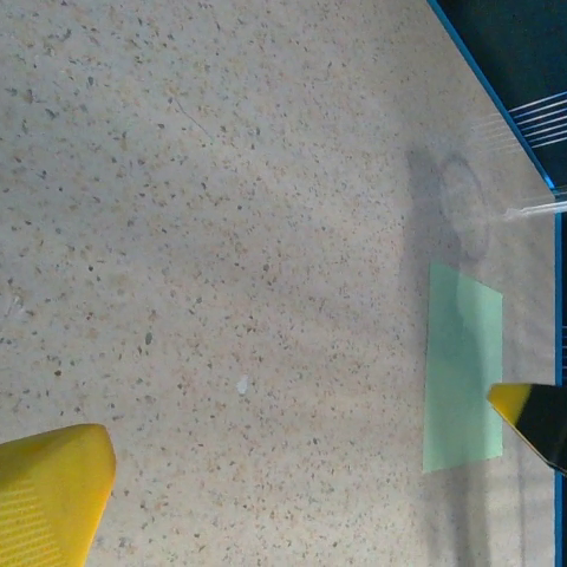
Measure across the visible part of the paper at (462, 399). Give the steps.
Actual size ≈ 19.5 cm
Opposite edges: (462, 465), (464, 277)
Size in pixels = √((464 - 462)² + (465 - 277)²) = 188 px
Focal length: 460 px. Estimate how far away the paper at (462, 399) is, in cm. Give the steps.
Depth = focal length · actual size / size in pixels = 460 · 19.5 / 188 = 47.7 cm
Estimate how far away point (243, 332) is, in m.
0.262
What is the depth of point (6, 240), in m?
0.176
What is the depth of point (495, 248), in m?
0.585
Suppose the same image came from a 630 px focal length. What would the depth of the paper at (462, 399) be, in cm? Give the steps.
Depth = focal length · actual size / size in pixels = 630 · 19.5 / 188 = 65.3 cm
